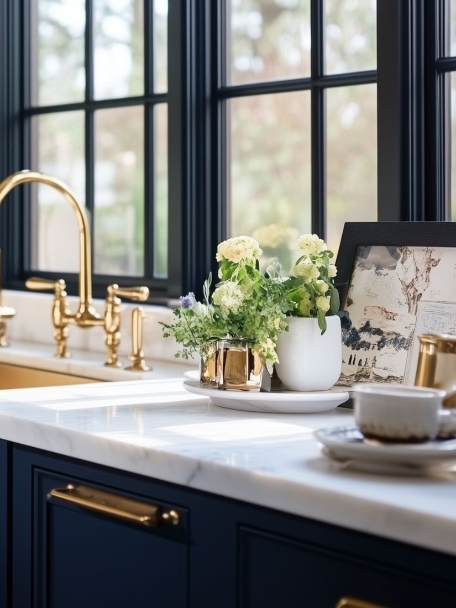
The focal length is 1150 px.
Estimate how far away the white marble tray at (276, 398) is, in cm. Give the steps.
Edges: (183, 384), (344, 402)
Real span ≈ 24.0 cm
Span in pixels = √((344 - 183)² + (402 - 384)²) = 162 px
Depth = focal length × real span / span in pixels = 1150 × 24.0 / 162 = 170.4 cm
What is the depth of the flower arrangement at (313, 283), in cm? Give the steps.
Edges: (317, 235), (321, 333)
Real span ≈ 15.2 cm
Span in pixels = √((321 - 317)² + (333 - 235)²) = 98 px
Depth = focal length × real span / span in pixels = 1150 × 15.2 / 98 = 178.4 cm
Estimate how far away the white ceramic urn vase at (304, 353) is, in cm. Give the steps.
Edges: (308, 317), (308, 391)
Real span ≈ 11.3 cm
Span in pixels = 391 - 317 = 74 px
Depth = focal length × real span / span in pixels = 1150 × 11.3 / 74 = 175.6 cm
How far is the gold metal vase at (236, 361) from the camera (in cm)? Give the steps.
Edges: (200, 364), (264, 364)
Real span ≈ 9.7 cm
Span in pixels = 264 - 200 = 64 px
Depth = focal length × real span / span in pixels = 1150 × 9.7 / 64 = 174.3 cm
